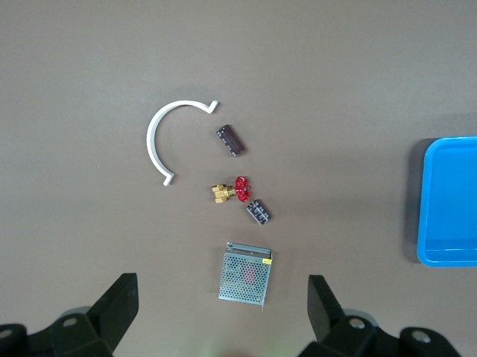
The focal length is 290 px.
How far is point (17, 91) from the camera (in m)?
0.592
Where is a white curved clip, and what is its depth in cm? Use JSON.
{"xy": [153, 126], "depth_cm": 57.1}
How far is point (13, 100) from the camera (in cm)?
59.6
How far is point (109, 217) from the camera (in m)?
0.636
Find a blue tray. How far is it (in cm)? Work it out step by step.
Position in the image: (448, 221)
Edge pixels: (447, 137), (447, 266)
Span in pixels = 266 − 137 = 129 px
Real span ≈ 26.2 cm
Distance from the camera = focal length × real span ÷ span in pixels = 290 × 26.2 ÷ 129 = 58.9 cm
